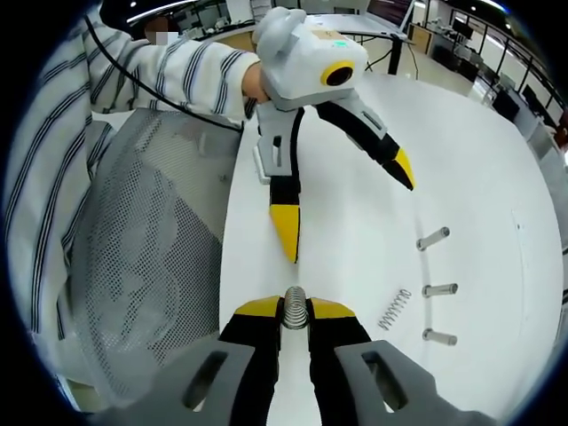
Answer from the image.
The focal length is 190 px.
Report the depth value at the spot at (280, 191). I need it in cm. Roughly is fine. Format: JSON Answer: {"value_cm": 14}
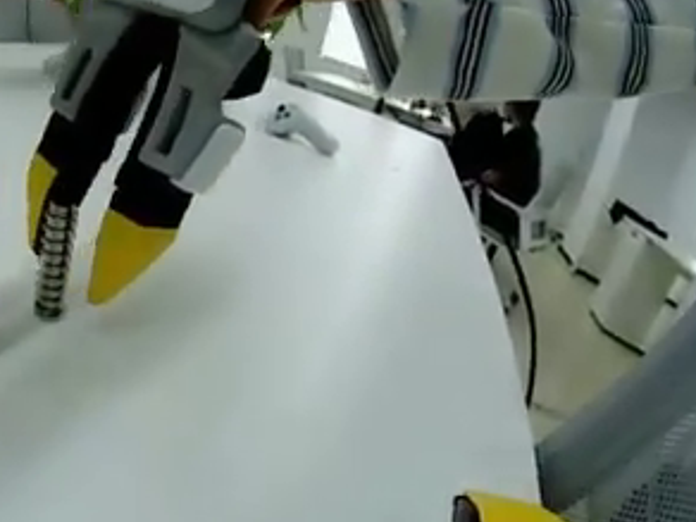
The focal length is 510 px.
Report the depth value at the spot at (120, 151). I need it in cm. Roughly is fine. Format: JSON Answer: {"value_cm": 45}
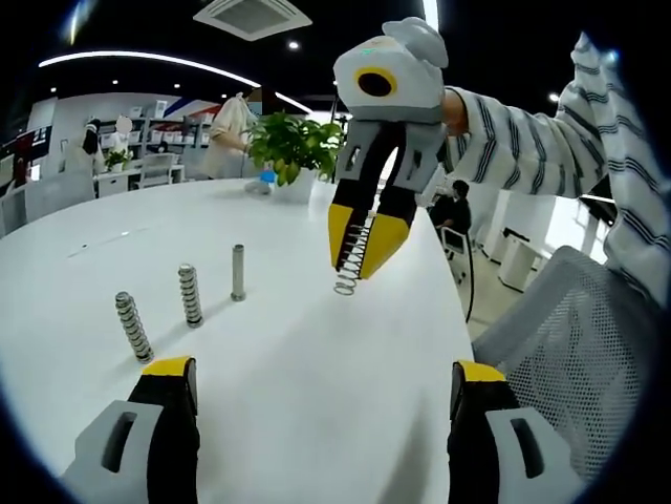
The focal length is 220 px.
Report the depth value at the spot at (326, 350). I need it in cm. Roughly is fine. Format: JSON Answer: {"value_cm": 18}
